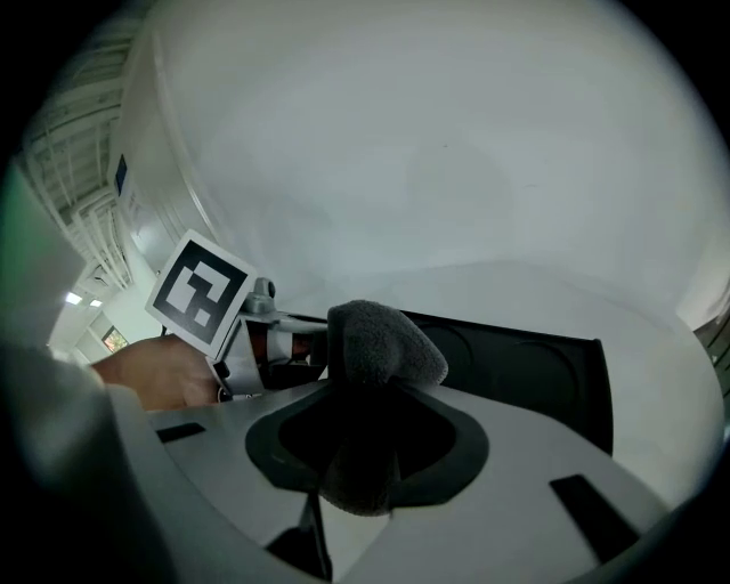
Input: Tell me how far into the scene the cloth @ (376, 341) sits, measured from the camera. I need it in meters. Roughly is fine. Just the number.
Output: 0.09
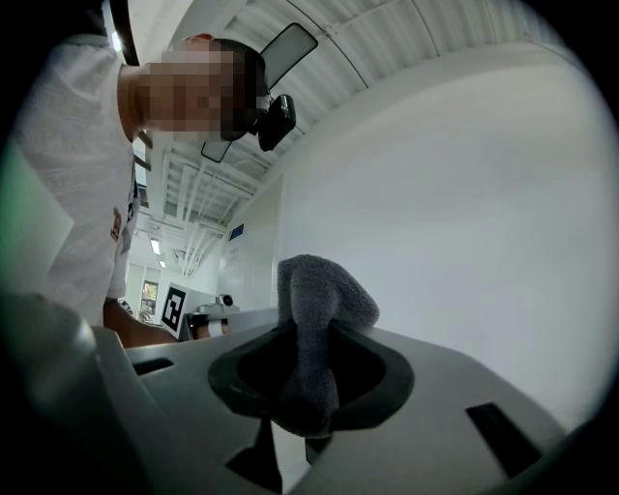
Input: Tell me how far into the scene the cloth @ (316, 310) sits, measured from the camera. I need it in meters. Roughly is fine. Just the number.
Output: 0.09
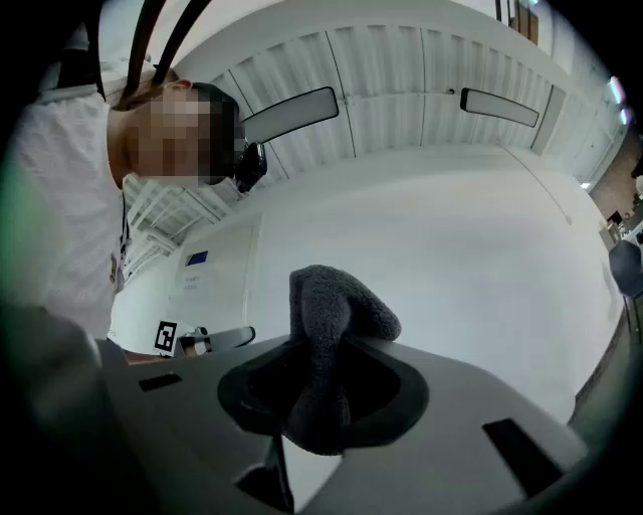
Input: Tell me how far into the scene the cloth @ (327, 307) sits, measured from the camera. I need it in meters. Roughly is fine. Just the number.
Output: 0.09
